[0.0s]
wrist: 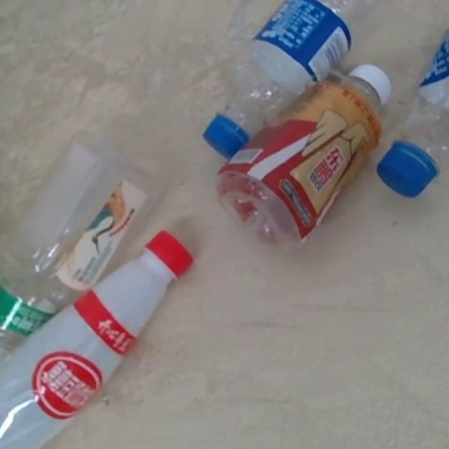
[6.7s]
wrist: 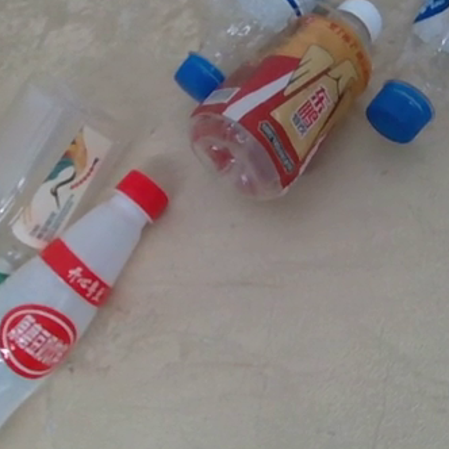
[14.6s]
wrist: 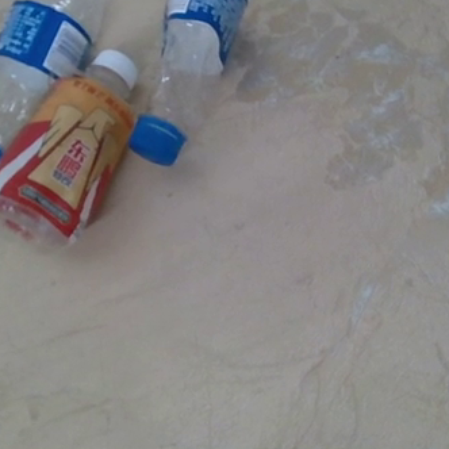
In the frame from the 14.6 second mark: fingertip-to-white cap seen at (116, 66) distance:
28.3cm
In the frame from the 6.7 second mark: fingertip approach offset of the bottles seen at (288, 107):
18.7cm
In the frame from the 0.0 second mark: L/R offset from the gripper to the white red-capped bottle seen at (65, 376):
left by 8.9cm
